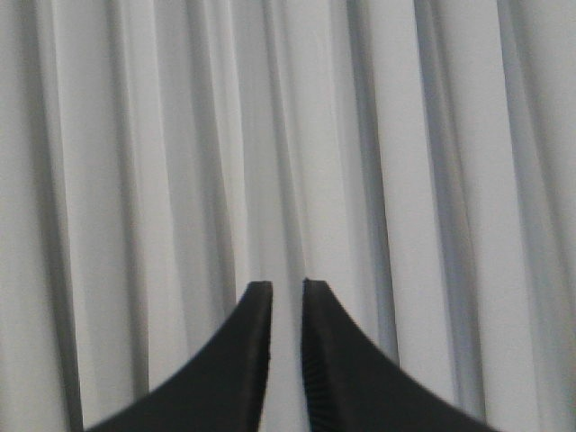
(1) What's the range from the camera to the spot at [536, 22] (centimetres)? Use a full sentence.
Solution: The spot at [536, 22] has a depth from the camera of 62.0 centimetres.
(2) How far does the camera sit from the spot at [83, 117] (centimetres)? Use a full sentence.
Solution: The range from the camera to the spot at [83, 117] is 63.3 centimetres.
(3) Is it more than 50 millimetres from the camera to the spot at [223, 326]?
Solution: yes
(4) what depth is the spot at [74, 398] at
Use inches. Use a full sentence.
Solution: From the viewpoint of this photo, the spot at [74, 398] is 25.7 inches away.
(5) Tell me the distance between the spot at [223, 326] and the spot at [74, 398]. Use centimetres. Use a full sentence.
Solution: The spot at [74, 398] lies at a distance from the spot at [223, 326] of about 68.7 centimetres.
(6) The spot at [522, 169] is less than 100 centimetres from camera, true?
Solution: yes
